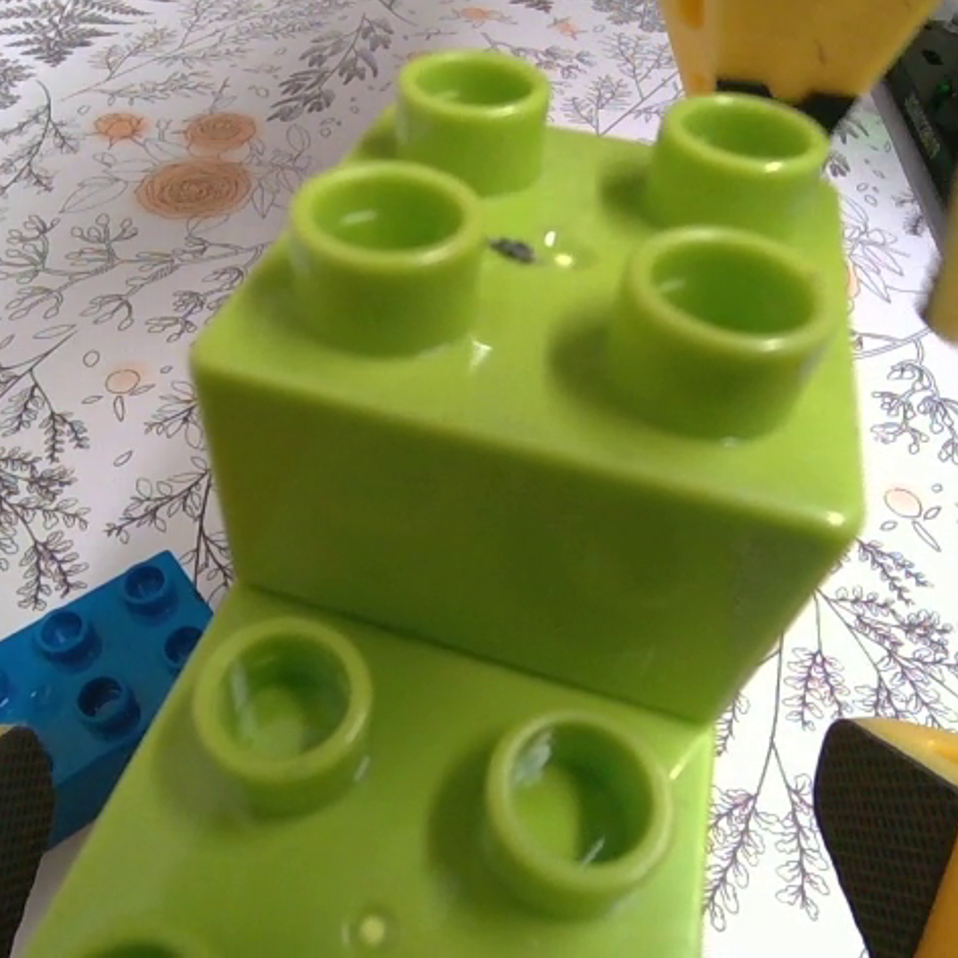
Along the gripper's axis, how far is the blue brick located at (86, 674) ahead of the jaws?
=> Something like 1.5 in.
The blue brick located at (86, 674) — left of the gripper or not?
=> Yes.
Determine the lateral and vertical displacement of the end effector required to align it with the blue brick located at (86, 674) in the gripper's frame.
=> It's 2.3 in to the left and 0.8 in down in the gripper's frame.
